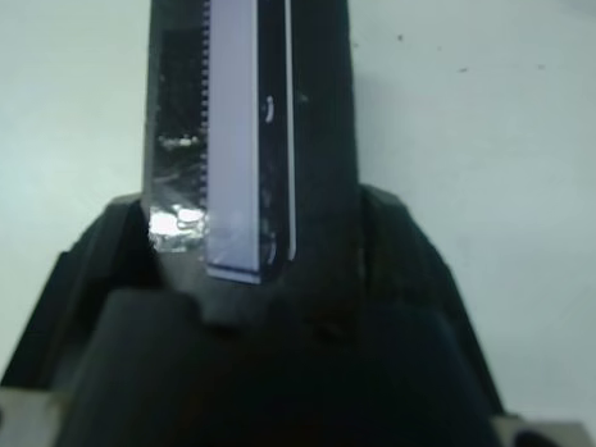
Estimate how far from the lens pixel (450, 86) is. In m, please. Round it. 0.18 meters
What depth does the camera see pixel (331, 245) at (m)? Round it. 0.09 meters
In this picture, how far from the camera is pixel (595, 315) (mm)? 171 millimeters
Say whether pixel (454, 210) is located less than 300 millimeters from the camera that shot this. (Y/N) Y
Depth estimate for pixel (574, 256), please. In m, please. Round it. 0.17 meters
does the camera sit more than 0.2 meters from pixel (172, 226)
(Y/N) N
